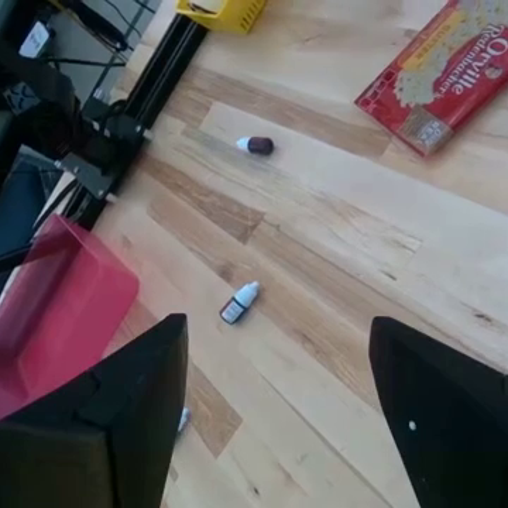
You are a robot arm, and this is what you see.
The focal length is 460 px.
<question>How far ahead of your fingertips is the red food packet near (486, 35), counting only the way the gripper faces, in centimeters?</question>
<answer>Approx. 32 cm.</answer>
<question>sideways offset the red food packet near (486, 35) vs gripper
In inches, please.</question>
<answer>8 in right or so.</answer>
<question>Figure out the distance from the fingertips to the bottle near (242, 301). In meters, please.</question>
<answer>About 0.34 m straight-line.</answer>
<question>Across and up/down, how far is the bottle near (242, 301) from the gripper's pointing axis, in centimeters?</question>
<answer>It's 1 cm left and 14 cm down in the gripper's frame.</answer>
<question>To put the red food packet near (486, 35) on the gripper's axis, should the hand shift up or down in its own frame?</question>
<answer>You'd move up.</answer>
